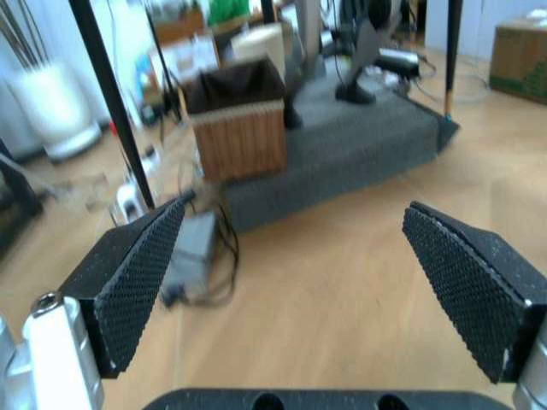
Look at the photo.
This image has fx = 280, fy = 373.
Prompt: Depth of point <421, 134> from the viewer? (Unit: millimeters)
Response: The camera is 964 mm from point <421, 134>.

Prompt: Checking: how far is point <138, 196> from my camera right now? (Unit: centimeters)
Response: Around 103.6 cm.

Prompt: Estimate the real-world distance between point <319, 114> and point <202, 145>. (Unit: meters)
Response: ~0.558 m

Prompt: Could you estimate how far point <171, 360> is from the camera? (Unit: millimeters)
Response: About 713 mm from the camera.

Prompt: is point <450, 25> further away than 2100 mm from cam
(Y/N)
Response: N

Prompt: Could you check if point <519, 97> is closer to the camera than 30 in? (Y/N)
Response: N

